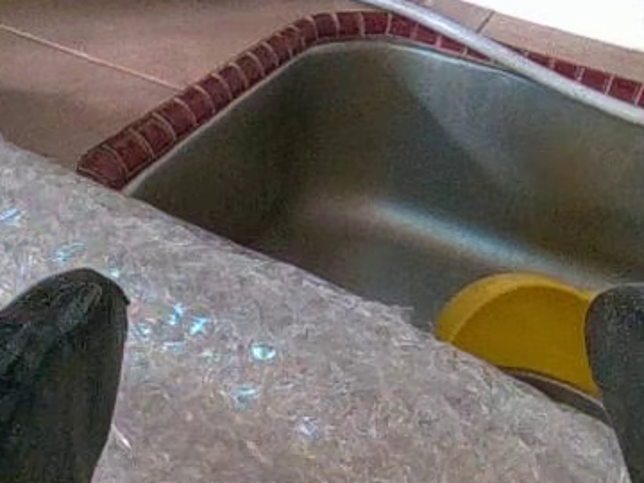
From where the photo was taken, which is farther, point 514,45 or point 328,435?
point 514,45

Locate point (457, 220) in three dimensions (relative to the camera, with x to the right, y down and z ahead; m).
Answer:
(0.098, -0.015, 0.527)

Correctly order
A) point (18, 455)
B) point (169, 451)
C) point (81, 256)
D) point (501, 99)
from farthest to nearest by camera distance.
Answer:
point (501, 99) > point (81, 256) > point (169, 451) > point (18, 455)

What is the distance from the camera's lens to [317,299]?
0.20m

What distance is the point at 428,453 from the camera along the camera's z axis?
178mm

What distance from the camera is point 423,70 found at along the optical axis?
49.0 cm

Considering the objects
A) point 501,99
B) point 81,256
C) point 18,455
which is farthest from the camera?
point 501,99

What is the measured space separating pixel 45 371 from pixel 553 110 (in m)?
0.45

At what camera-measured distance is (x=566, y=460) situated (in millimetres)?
185

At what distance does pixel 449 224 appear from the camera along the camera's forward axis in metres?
0.53

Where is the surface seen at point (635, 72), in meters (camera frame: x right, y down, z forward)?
(0.210, -0.114, 0.490)

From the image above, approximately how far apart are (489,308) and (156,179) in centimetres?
19.1

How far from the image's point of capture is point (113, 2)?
0.44 m

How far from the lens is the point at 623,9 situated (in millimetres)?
513

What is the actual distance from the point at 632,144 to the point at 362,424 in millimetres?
356

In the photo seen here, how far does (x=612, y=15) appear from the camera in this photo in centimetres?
51.6

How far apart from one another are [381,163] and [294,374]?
350 millimetres

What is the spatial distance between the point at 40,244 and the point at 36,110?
0.494ft

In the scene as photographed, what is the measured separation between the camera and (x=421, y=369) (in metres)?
0.20

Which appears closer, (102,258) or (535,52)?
(102,258)

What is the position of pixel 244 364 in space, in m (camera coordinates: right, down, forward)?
(-0.020, 0.032, 0.185)

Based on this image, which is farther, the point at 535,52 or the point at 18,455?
the point at 535,52

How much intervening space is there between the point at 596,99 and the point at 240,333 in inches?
13.65
